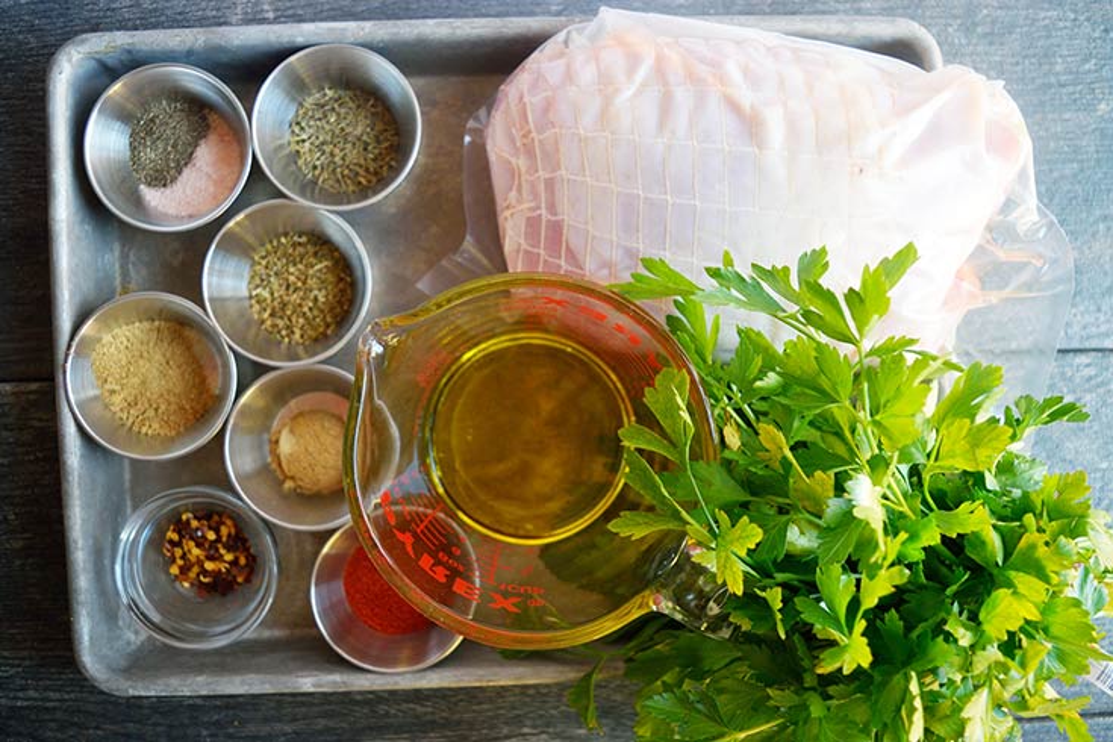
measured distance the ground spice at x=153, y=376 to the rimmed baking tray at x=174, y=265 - 0.04 m
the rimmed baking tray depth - 0.55 m
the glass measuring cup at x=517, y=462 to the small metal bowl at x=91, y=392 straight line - 0.17 m
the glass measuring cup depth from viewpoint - 0.47 m
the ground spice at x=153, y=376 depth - 0.55 m
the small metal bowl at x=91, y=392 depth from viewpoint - 0.54 m
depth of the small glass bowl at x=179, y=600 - 0.56 m
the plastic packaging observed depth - 0.49 m
